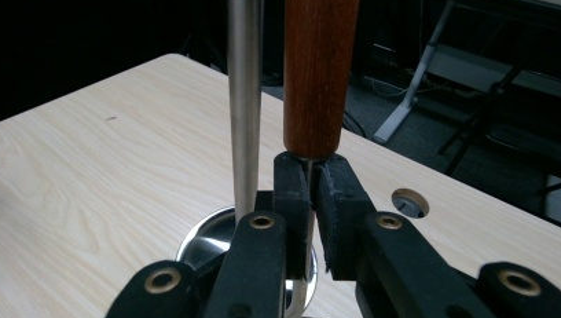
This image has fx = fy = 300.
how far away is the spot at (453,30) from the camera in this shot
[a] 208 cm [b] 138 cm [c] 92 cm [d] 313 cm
b
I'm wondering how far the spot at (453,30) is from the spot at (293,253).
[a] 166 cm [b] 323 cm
a
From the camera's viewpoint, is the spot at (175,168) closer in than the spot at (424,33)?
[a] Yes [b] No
a
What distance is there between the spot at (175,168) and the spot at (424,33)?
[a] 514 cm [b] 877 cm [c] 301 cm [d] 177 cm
d
